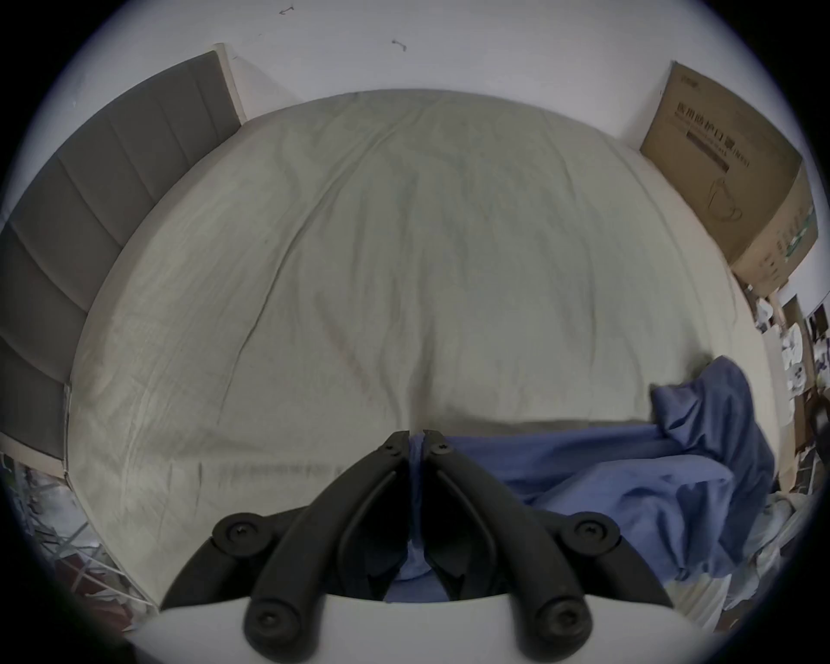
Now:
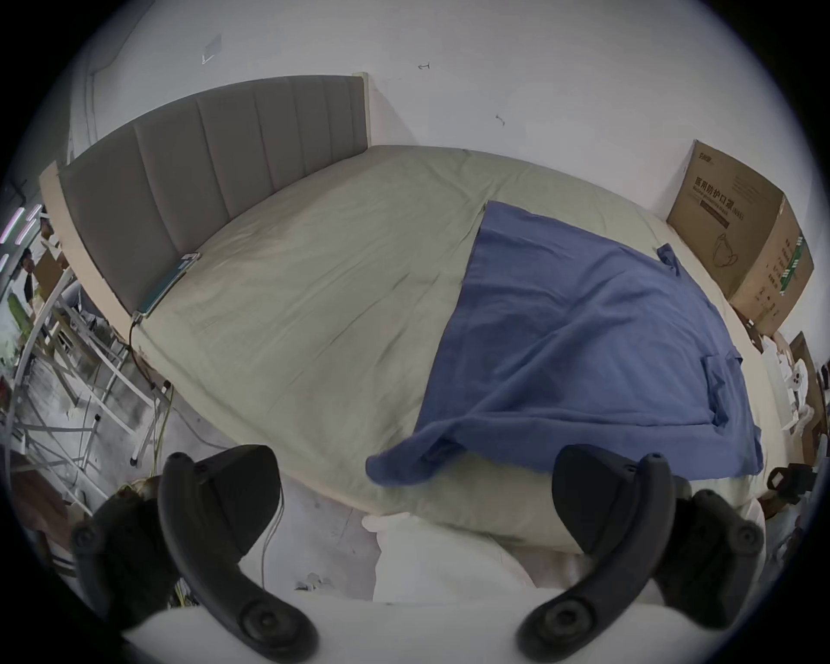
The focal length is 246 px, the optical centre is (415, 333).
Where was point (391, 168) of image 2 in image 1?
[233, 161]
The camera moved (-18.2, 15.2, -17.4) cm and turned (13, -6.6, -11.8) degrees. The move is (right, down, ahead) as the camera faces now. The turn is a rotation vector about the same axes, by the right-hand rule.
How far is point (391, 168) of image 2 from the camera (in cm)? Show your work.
Same point in image 1: (233, 161)
Lens distortion: too large to triangulate
Depth by eye: about 60.4 cm
